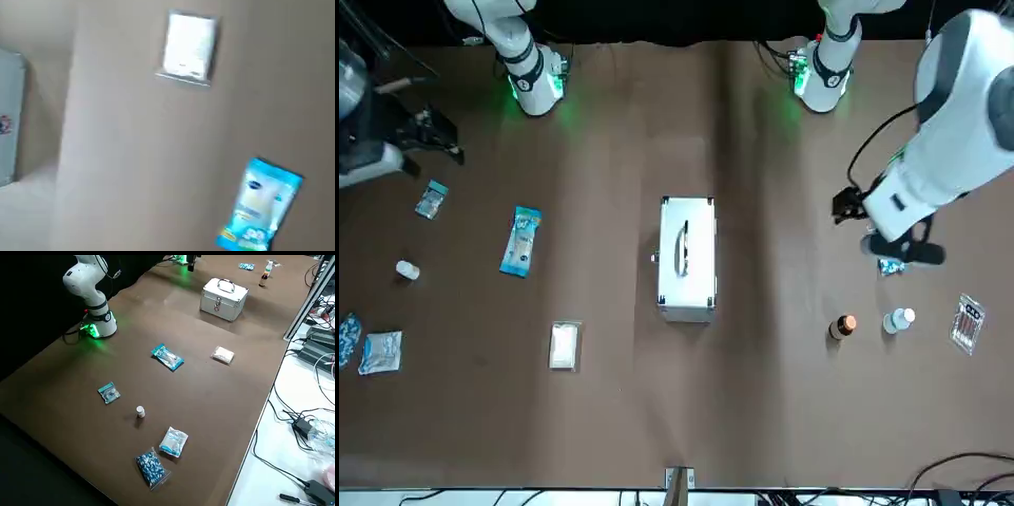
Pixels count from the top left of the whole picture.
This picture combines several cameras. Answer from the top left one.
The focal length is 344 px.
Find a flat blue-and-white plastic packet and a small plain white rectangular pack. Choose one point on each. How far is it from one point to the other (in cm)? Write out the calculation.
Flat blue-and-white plastic packet: pixel (260, 211), depth ≈ 61.4 cm
Small plain white rectangular pack: pixel (189, 46), depth ≈ 57.0 cm
Difference in the image plane ≈ 30.8 cm
Depth difference = 61.4 − 57.0 = 4.4 cm
Total distance = √(difference in the image plane² + depth difference²) = √(30.8² + 4.4²) = 31.1 cm
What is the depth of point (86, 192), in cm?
66.1
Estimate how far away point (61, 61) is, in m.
0.623
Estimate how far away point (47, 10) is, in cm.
61.0
